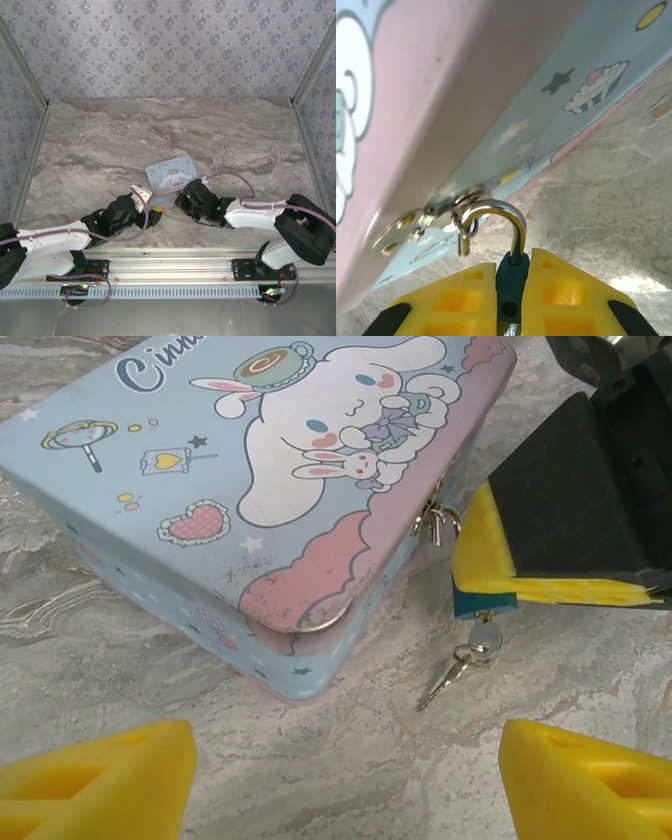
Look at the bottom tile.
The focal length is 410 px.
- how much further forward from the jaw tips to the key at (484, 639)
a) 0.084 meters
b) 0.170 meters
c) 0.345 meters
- a)
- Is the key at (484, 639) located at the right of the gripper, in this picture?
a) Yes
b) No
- a)
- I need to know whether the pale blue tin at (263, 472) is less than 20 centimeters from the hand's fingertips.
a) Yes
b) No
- a)
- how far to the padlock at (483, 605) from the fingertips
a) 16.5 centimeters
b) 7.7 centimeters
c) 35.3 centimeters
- b)
